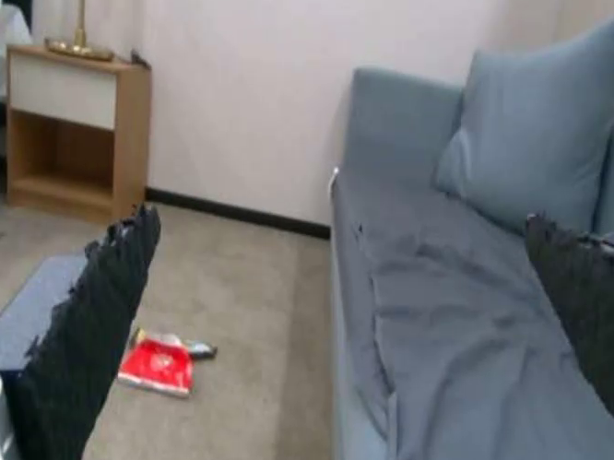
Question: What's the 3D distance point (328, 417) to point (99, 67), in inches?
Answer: 46.4in

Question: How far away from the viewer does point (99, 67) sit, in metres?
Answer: 1.544m

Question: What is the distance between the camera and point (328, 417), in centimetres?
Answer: 105.0cm

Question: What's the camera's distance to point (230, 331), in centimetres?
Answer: 126.0cm

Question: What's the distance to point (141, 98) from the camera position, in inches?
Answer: 70.1in

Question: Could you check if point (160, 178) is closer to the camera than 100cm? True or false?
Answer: false

